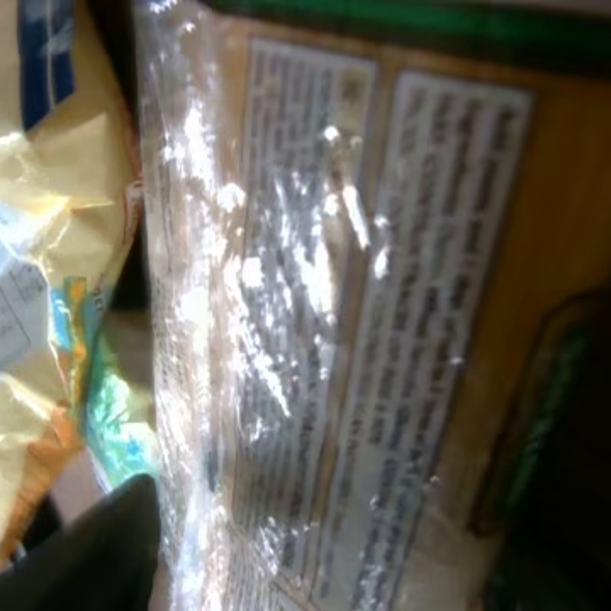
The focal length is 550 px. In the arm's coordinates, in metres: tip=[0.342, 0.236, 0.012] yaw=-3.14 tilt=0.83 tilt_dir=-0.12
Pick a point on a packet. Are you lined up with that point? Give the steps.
Packet: pixel (12, 219)
Spot straight below the gripper: (314, 505)
Gap right in the picture: about -0.092 m
Gap up in the picture: about 0.038 m
Picture right, in the arm's axes = (cos(yaw), sin(yaw)) = (cos(-3.14), sin(-3.14)) = (-1.000, -0.002)
Picture up, in the arm's axes = (-sin(yaw), cos(yaw)) = (0.002, -1.000)
Move = gap right * picture right + gap up * picture up = -0.092 * (-1.000, -0.002) + 0.038 * (0.002, -1.000) = (0.092, -0.038) m
Target = tip + move = (0.342, 0.236) + (0.092, -0.038) = (0.434, 0.198) m
Length of the move = sqrt(0.092^2 + (-0.038)^2) = 0.100 m
Lined up (within 0.02 m)? 0.100 >= 0.02, so no
